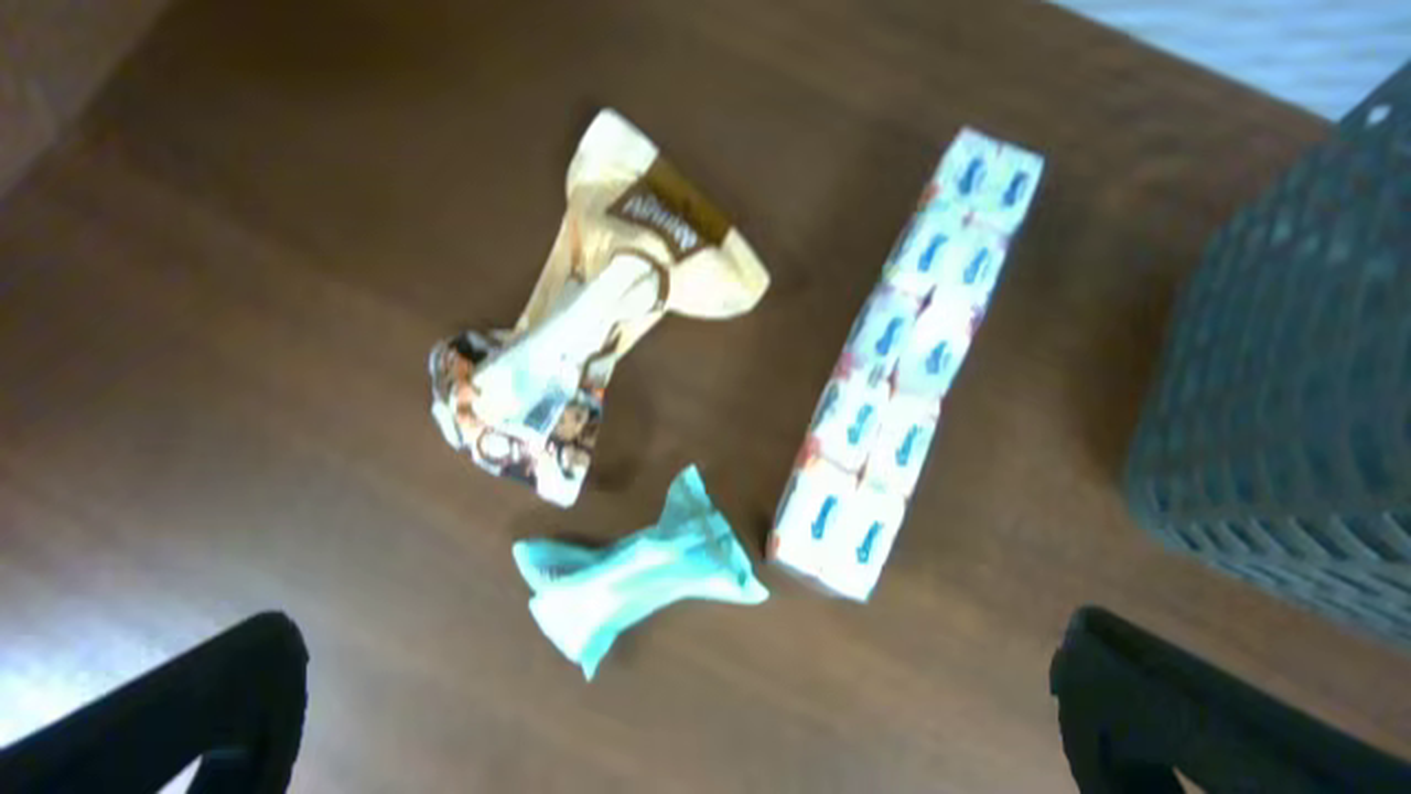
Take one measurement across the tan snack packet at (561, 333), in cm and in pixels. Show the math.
True size ≈ 21.1 cm
Opposite edges: (457, 447), (695, 189)
Size in pixels = √((695 − 457)² + (447 − 189)²) = 351 px
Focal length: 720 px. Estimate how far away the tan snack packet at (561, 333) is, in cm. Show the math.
Distance from the camera = focal length × true size / size in pixels = 720 × 21.1 / 351 = 43.3 cm
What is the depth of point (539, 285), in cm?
45.2
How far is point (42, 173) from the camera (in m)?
0.468
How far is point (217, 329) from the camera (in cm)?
44.4
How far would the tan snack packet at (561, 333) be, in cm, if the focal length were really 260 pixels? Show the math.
Distance from the camera = focal length × true size / size in pixels = 260 × 21.1 / 351 = 15.6 cm
